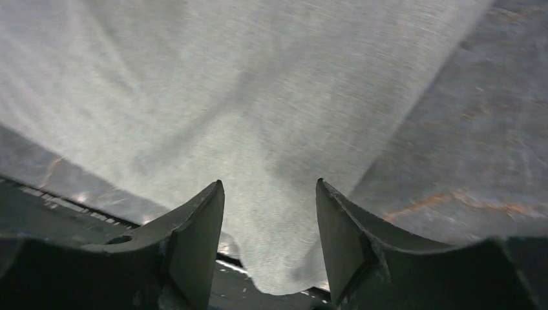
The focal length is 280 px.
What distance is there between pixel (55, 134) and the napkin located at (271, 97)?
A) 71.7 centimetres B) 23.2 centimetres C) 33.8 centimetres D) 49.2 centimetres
B
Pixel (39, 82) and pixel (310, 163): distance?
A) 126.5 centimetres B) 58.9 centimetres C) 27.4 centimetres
C
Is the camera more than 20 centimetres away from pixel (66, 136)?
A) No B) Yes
B
